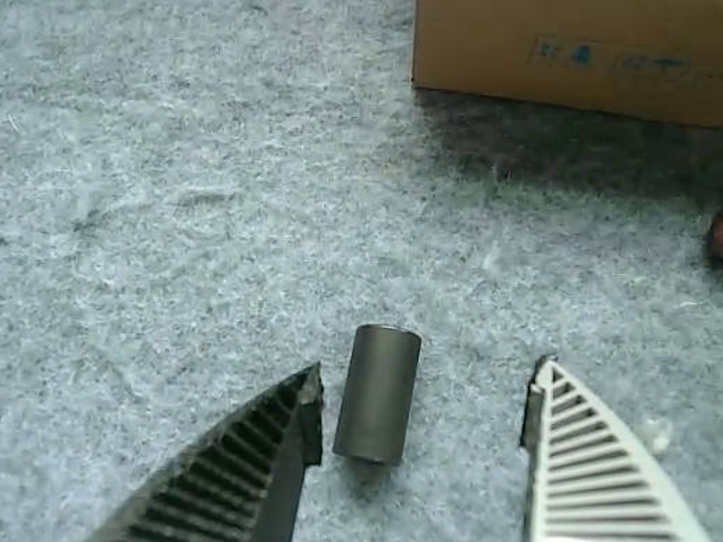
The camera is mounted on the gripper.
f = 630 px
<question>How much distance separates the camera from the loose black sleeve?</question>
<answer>157 millimeters</answer>
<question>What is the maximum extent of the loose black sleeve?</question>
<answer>34 millimeters</answer>
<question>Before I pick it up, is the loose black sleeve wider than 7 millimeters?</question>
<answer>Yes</answer>
